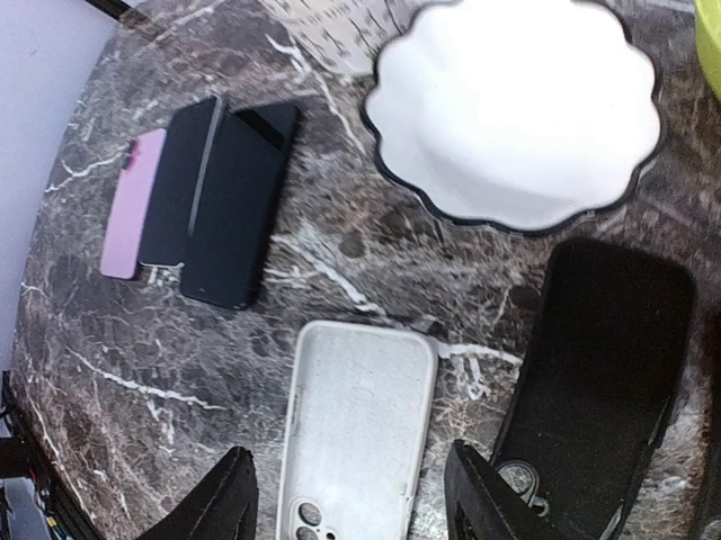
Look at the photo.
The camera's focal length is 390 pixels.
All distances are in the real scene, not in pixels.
- pixel (x=186, y=116) → pixel (x=117, y=325) length: 20 cm
- pixel (x=560, y=329) camera range: 15 cm
- pixel (x=117, y=325) depth (from camera): 31 cm
- pixel (x=189, y=230) vs pixel (x=297, y=371) farther: pixel (x=189, y=230)
- pixel (x=297, y=371) distance from pixel (x=115, y=260): 23 cm
- pixel (x=186, y=116)/pixel (x=367, y=269) closer to camera: pixel (x=367, y=269)
- pixel (x=115, y=260) distance from viewpoint: 32 cm
- pixel (x=560, y=329)–pixel (x=367, y=269) distance: 10 cm
